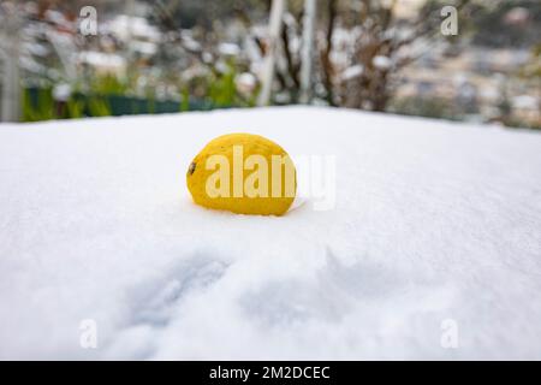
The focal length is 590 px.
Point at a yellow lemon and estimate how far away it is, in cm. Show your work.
Location: (243, 176)
Edge pixels: (188, 169), (296, 182)
Span in the image = √((296 - 188)² + (182 - 169)²) = 109 px
Physical span ≈ 7.6 cm
Distance from the camera = focal length · physical span / span in the image = 590 · 7.6 / 109 = 41.1 cm
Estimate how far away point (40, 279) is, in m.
0.33
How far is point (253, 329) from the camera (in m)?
0.32
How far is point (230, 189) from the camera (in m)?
0.41
